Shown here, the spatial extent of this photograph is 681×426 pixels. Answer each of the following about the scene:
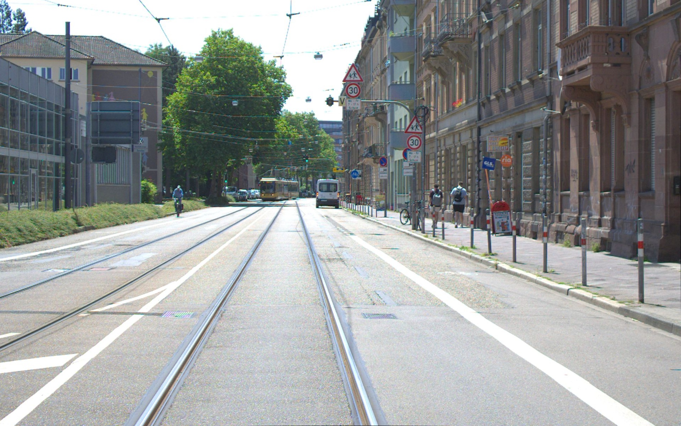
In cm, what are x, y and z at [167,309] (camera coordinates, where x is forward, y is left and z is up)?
(1513, 212, -124)

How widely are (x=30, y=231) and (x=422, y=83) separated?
3950 cm

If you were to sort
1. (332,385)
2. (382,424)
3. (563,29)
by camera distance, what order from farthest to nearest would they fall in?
(563,29), (332,385), (382,424)

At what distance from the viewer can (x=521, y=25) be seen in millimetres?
40280

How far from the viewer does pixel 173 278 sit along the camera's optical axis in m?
20.4

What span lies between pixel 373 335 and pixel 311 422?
4.80 m

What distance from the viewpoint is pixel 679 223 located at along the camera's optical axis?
77.2 feet

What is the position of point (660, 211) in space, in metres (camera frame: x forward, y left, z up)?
(24.80, -6.59, -0.05)

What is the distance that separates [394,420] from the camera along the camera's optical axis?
8.09 m

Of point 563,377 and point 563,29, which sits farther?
point 563,29

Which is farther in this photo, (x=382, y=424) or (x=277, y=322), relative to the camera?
(x=277, y=322)

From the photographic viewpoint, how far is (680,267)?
22.2 metres

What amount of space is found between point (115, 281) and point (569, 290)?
287 inches

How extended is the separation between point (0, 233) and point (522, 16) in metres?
18.4

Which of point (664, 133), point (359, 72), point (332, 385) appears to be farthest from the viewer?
point (359, 72)

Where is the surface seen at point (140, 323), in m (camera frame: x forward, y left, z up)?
(13.68, 2.22, -1.28)

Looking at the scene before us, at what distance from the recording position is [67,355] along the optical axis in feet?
35.8

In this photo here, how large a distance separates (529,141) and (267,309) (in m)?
25.2

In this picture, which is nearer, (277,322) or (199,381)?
(199,381)

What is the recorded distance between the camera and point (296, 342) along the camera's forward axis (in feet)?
39.6

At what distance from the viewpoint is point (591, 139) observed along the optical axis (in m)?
30.6

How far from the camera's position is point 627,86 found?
2590 cm

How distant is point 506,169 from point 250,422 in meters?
35.9
